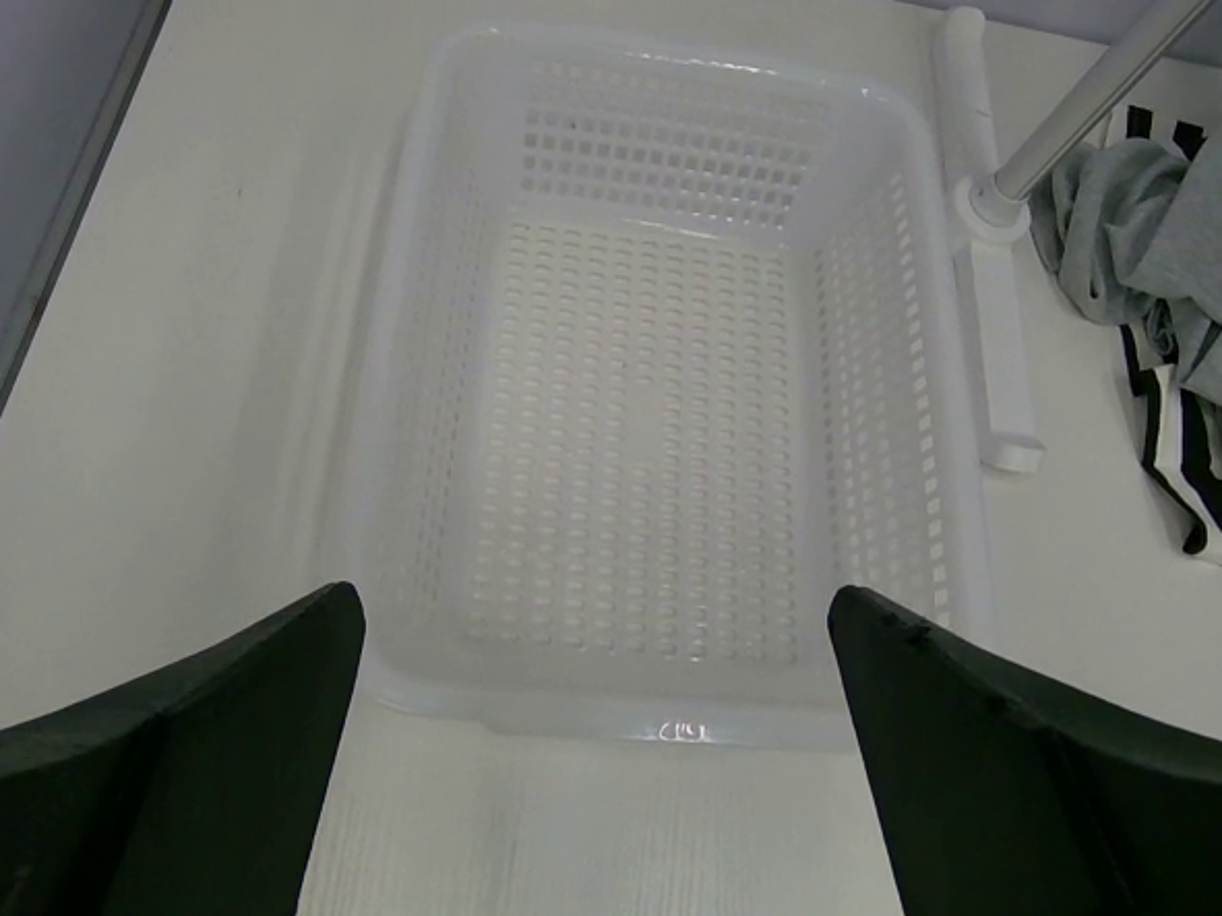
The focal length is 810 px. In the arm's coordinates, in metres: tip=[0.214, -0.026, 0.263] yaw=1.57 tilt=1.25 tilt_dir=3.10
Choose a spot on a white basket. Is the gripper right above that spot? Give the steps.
White basket: at (662, 404)
Going straight down, the gripper lands at: (545, 713)
Offset right in the picture ≈ 0.065 m
Offset up in the picture ≈ 0.184 m
Picture right, in the arm's axes = (cos(yaw), sin(yaw)) = (cos(1.57), sin(1.57)) = (0.001, 1.000)
Picture up, in the arm's axes = (-sin(yaw), cos(yaw)) = (-1.000, 0.001)
Move = offset right × picture right + offset up × picture up = 0.065 × (0.001, 1.000) + 0.184 × (-1.000, 0.001) = (-0.184, 0.065) m
Target = tip + move = (0.214, -0.026) + (-0.184, 0.065) = (0.030, 0.039) m
Length of the move = √((-0.184)² + 0.065²) = 0.195 m
Lined up (within 0.02 m)? 0.195 ≥ 0.02, so no
